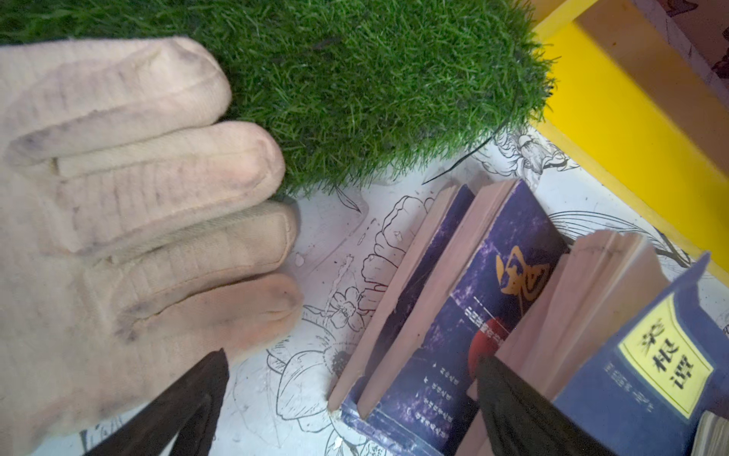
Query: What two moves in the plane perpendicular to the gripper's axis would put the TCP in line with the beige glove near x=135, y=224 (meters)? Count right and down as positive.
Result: (-0.082, -0.043)
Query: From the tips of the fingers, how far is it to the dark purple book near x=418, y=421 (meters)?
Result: 0.070
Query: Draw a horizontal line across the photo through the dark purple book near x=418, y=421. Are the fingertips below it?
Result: no
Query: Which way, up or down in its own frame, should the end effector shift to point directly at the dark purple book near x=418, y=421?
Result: down
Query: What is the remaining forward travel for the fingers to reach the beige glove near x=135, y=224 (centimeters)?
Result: 2.8
